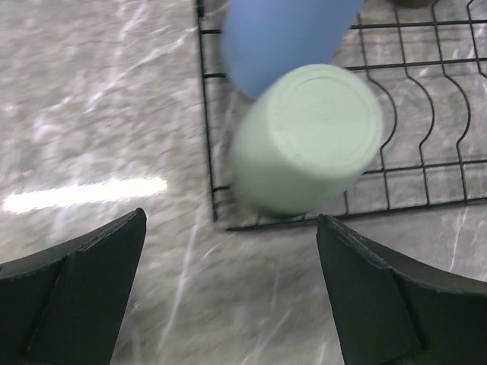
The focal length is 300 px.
[INFO] the blue tumbler at pixel (271, 37) side relative to gripper (left/right): Right
[INFO] gripper proximity winner the pale green cup at pixel (308, 138) vs the dish rack at pixel (420, 58): The pale green cup
